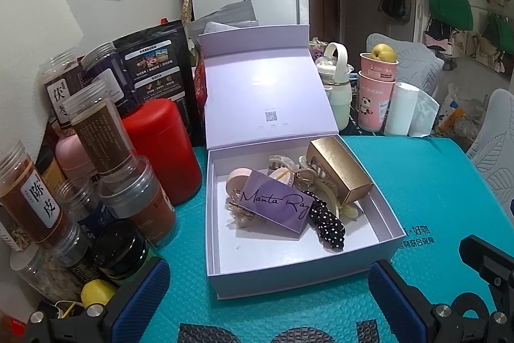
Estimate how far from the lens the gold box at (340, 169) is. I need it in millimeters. 312 mm
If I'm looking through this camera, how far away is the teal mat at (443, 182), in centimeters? 36.9 cm
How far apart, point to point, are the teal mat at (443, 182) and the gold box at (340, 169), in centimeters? 24.8 cm
